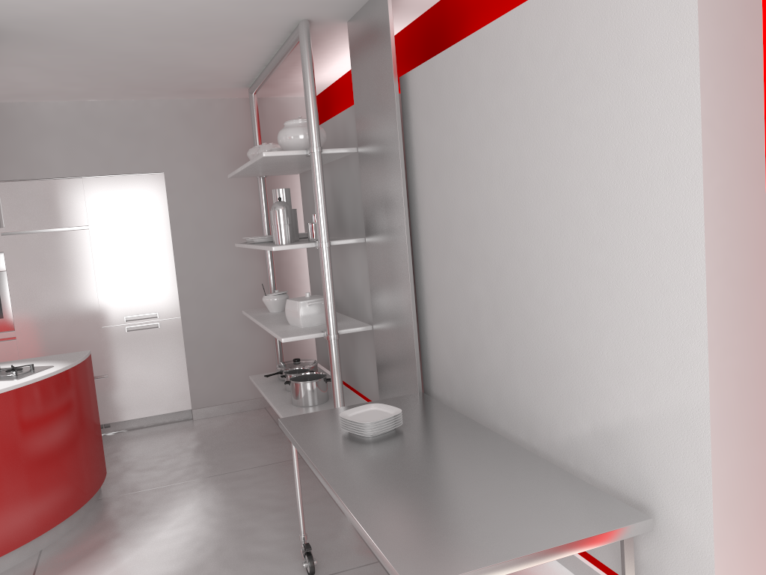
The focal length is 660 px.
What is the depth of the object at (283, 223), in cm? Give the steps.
Edges: (279, 196), (283, 245)
Real span ≈ 28.5 cm
Span in the image = √((283 - 279)² + (245 - 196)²) = 49 px
Distance from the camera = focal length × real span / span in the image = 660 × 28.5 / 49 = 383.9 cm
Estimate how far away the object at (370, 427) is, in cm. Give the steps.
Edges: (341, 427), (402, 424)
Real span ≈ 25.3 cm
Span in the image = √((402 - 341)² + (427 - 424)²) = 61 px
Distance from the camera = focal length × real span / span in the image = 660 × 25.3 / 61 = 273.7 cm
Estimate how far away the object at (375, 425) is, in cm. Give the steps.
Edges: (341, 427), (402, 423)
Real span ≈ 25.1 cm
Span in the image = √((402 - 341)² + (427 - 423)²) = 61 px
Distance from the camera = focal length × real span / span in the image = 660 × 25.1 / 61 = 271.6 cm
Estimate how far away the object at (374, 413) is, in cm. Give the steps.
Edges: (341, 417), (400, 408)
Real span ≈ 24.5 cm
Span in the image = √((400 - 341)² + (417 - 408)²) = 60 px
Distance from the camera = focal length × real span / span in the image = 660 × 24.5 / 60 = 269.5 cm
